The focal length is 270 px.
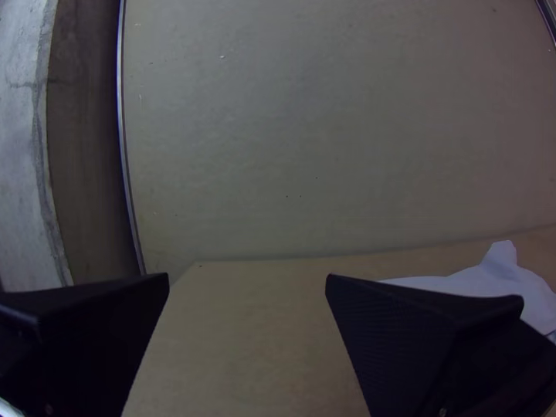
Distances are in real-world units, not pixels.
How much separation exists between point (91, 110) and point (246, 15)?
43.0 cm

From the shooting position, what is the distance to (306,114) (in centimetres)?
53.6

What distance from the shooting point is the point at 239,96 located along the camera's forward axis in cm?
53.6

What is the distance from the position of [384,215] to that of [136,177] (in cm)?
58.7

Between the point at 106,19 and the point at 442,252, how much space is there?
1011mm

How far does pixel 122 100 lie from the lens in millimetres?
547

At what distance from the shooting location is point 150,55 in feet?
1.718

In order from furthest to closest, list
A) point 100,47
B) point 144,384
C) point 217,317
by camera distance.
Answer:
1. point 100,47
2. point 217,317
3. point 144,384

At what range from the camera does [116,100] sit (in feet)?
1.789

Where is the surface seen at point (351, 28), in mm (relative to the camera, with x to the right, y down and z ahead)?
(180, -407, 490)

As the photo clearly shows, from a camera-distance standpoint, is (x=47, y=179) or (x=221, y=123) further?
(x=221, y=123)

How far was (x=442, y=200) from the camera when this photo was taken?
1.780ft

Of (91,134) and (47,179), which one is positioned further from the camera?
(91,134)

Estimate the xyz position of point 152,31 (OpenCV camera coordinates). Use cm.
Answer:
(-30.1, -45.4, 50.9)

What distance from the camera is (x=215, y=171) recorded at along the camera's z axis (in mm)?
570

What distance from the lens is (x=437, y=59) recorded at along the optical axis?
48.5 cm

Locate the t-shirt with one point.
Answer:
[510,289]

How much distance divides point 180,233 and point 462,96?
2.527ft
